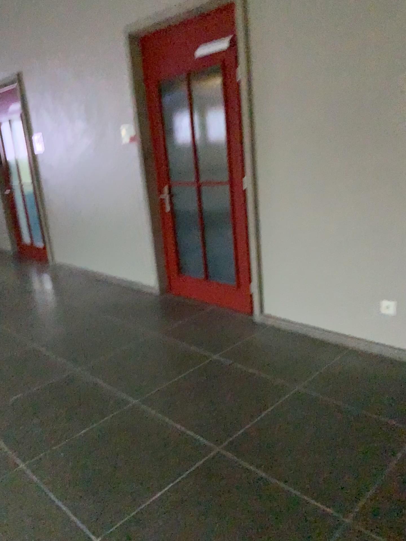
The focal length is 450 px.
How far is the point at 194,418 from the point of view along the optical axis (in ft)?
7.95

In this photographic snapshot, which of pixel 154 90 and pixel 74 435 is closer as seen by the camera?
pixel 74 435

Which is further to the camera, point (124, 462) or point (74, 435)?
point (74, 435)

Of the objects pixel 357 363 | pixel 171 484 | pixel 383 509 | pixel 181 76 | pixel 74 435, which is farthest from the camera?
pixel 181 76

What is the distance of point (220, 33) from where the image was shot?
333 cm

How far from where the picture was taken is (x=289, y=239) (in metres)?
3.26

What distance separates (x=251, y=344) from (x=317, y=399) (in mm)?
832

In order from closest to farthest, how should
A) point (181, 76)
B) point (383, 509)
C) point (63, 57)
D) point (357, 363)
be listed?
point (383, 509) < point (357, 363) < point (181, 76) < point (63, 57)

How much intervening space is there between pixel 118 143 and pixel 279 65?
6.62 feet

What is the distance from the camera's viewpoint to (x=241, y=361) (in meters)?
3.00

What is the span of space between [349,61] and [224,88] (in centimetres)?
103

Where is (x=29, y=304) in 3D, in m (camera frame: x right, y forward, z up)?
(-1.75, 4.55, -0.40)

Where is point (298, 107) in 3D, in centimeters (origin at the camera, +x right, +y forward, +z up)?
(63, 295, 103)

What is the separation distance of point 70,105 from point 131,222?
1.53 metres

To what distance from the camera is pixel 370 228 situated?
2.79m

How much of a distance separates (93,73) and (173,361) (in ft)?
10.0

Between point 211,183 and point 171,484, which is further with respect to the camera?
point 211,183

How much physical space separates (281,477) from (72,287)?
358 centimetres

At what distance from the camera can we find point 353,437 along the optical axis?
214 cm

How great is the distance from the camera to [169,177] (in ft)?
13.7

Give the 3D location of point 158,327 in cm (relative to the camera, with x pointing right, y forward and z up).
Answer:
(-36, 369, -52)

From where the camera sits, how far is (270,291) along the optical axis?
3.50m

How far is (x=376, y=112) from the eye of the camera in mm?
2590
